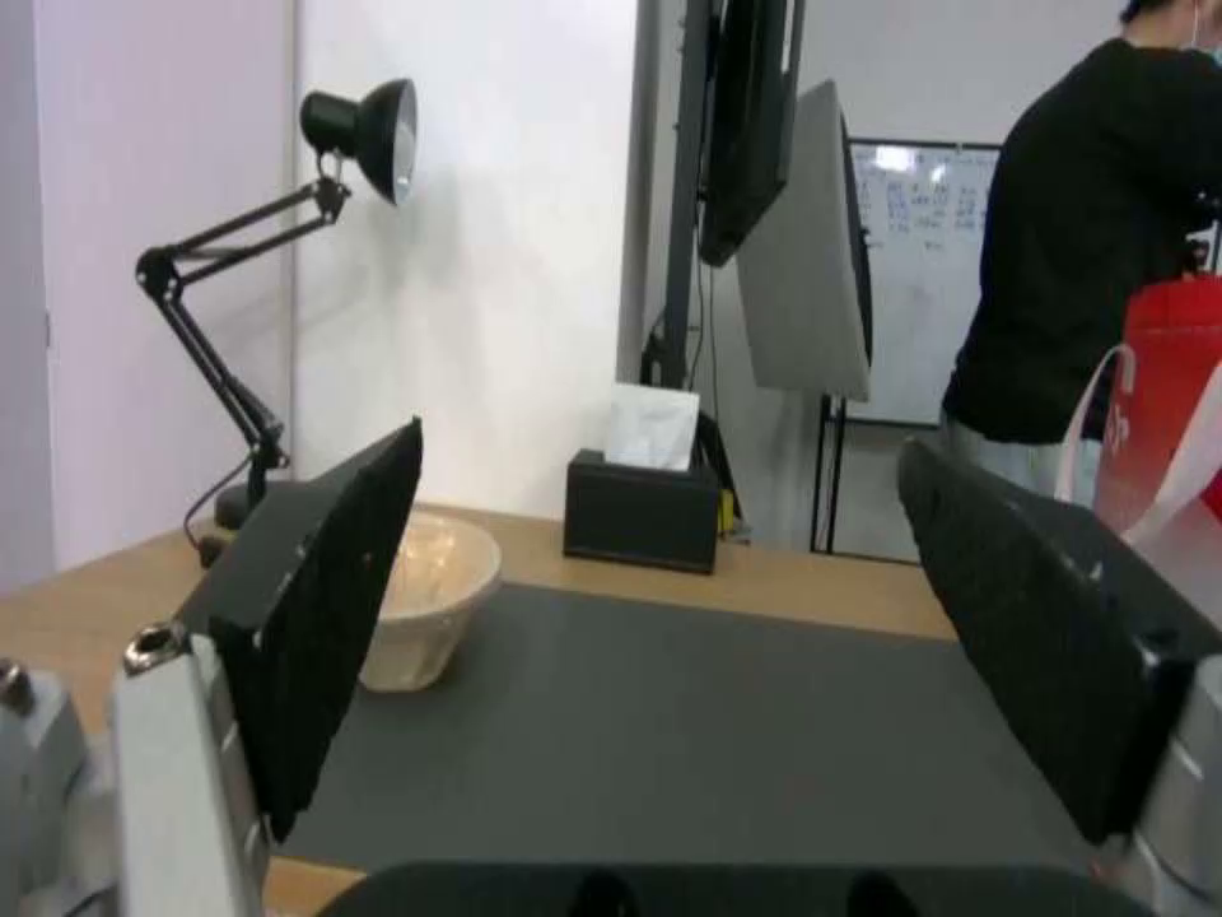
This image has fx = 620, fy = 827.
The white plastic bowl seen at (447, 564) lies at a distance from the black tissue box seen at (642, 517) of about 28.4 centimeters.
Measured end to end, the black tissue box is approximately 19.3 centimeters.
